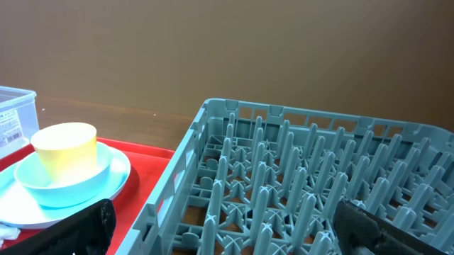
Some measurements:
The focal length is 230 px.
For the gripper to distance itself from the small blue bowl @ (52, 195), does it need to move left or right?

right

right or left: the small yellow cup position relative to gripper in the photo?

left

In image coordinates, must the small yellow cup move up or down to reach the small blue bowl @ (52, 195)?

down

